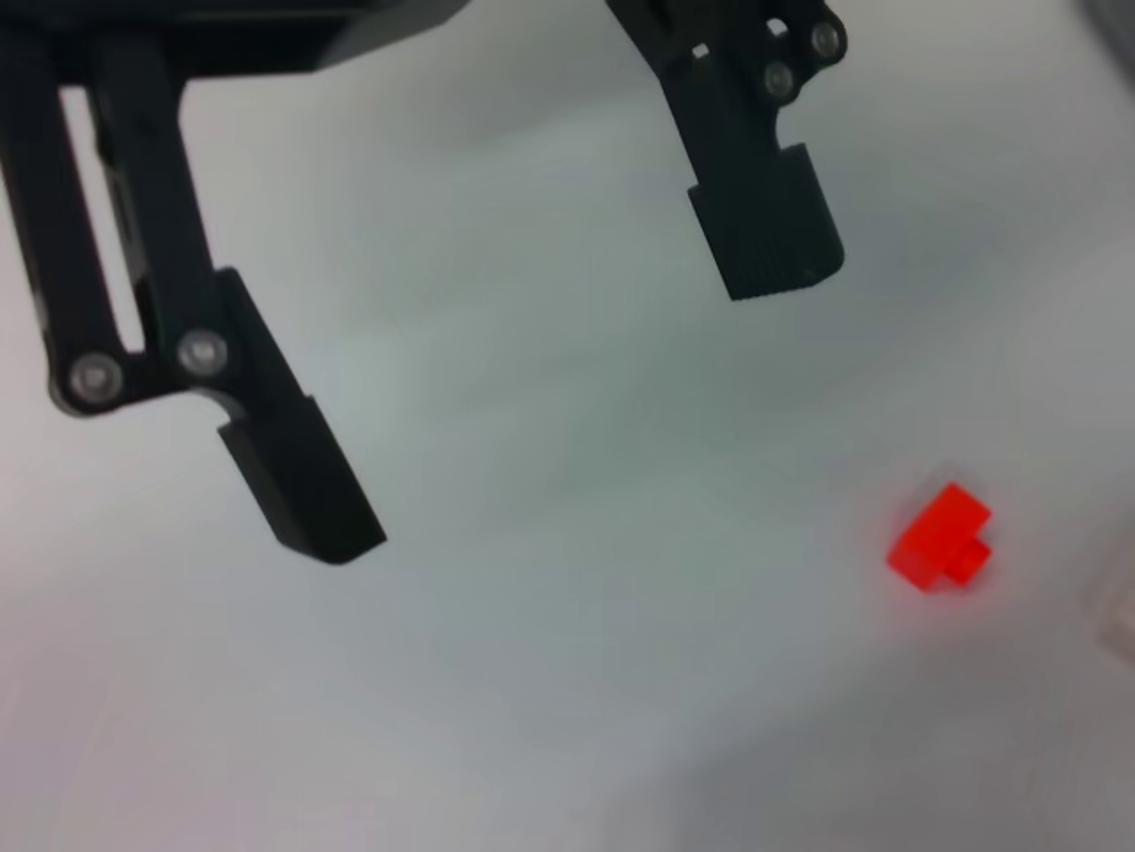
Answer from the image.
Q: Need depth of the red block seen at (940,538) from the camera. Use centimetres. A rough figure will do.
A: 20
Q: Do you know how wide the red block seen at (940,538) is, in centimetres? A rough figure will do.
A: 2
